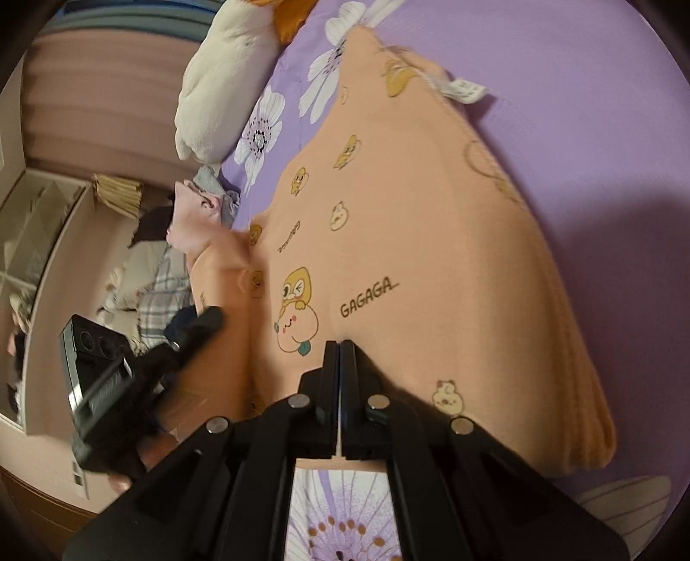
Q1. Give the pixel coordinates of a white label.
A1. (x=465, y=89)

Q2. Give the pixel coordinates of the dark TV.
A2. dark TV not visible

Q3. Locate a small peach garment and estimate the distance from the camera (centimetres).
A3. (x=409, y=241), 8.7cm

